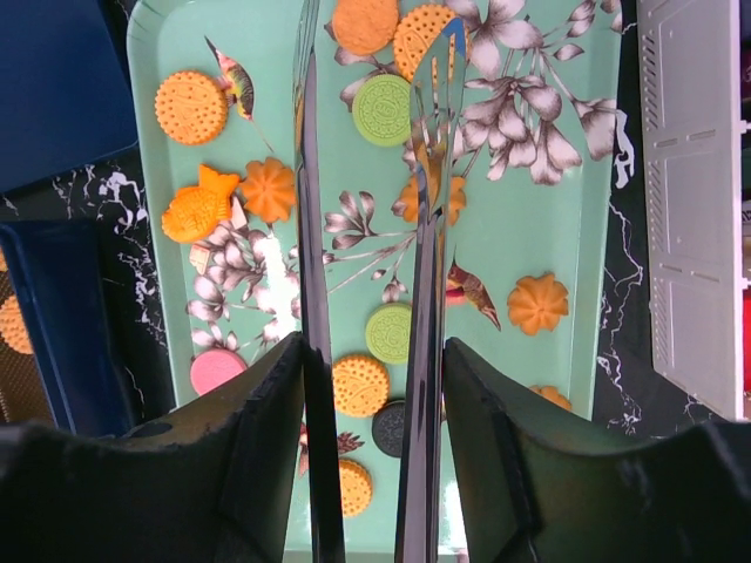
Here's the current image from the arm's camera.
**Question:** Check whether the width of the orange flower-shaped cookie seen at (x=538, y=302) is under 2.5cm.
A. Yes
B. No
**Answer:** B

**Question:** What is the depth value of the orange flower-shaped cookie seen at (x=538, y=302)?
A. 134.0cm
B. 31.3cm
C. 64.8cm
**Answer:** B

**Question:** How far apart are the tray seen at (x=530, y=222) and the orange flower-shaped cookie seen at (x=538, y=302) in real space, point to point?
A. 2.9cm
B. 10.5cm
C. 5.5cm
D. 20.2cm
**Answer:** C

